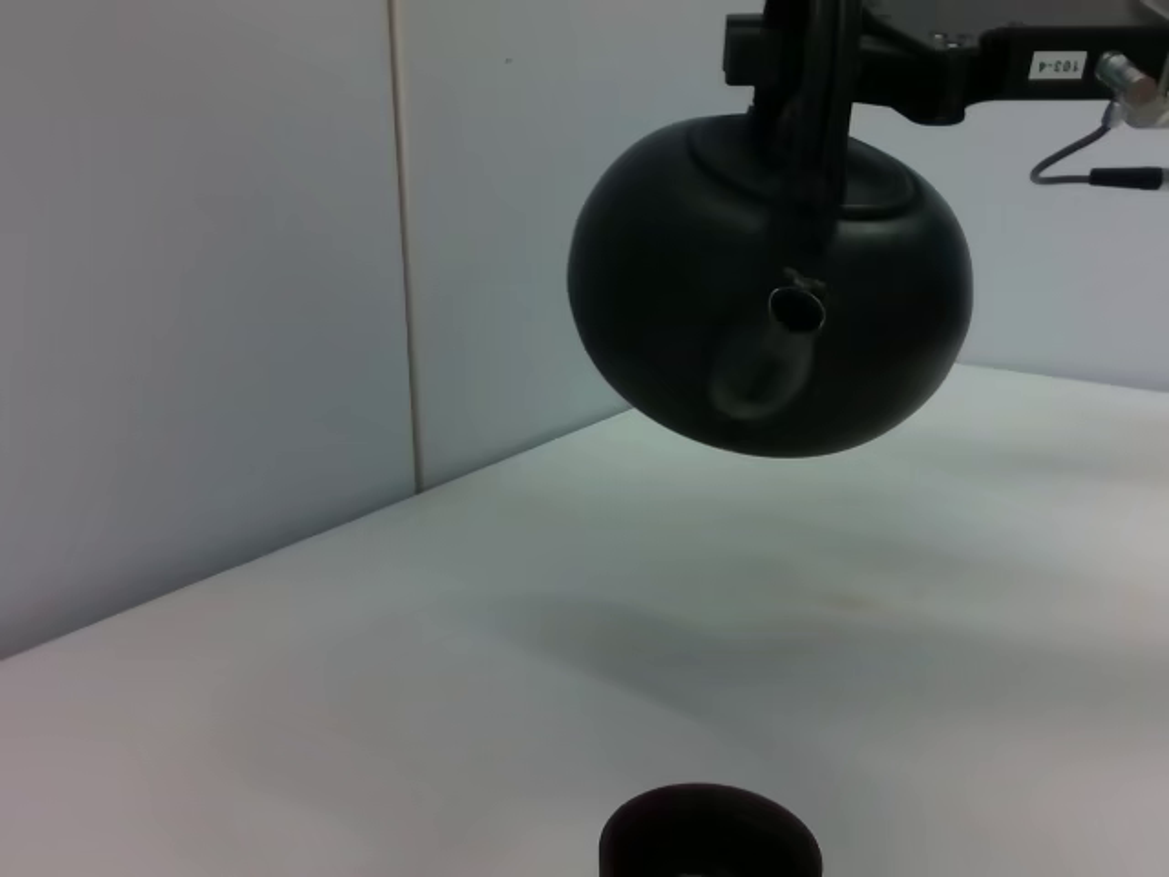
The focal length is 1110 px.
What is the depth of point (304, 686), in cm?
38.9
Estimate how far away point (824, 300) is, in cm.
29.2
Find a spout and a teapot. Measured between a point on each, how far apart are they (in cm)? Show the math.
Spout: at (788, 327), depth: about 29.4 cm
Teapot: at (766, 295), depth: about 29.4 cm
Offset across the image: about 1.0 cm
Depth offset = 29.4 - 29.4 = 0.0 cm
Total distance = sqrt(offset across the image^2 + depth offset^2) = sqrt(1.0^2 + 0.0^2) = 1.0 cm
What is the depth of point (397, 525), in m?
0.525
